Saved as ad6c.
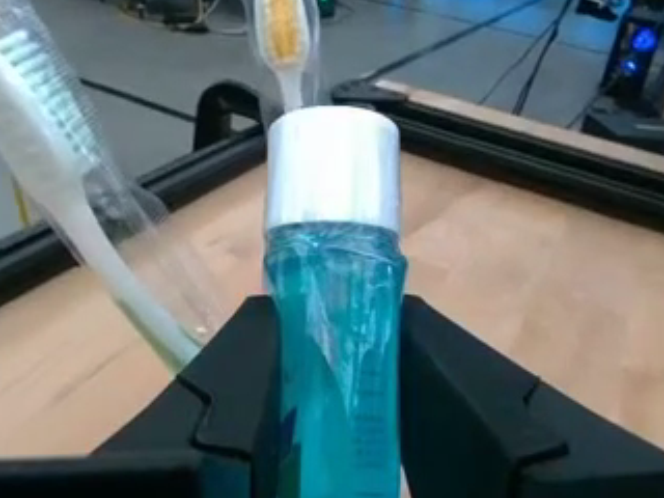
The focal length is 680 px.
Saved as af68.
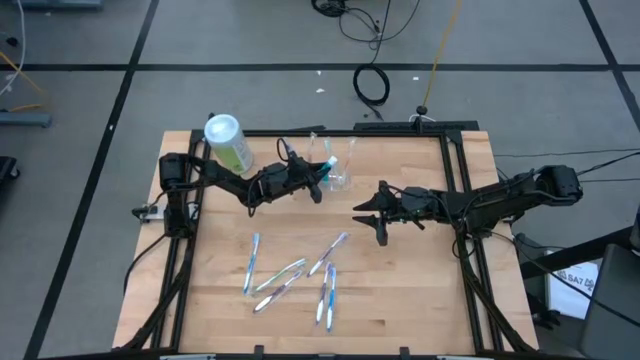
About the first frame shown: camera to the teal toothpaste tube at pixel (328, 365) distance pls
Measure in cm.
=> 8.8 cm
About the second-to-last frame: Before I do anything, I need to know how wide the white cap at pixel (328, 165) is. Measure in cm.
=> 2.0 cm
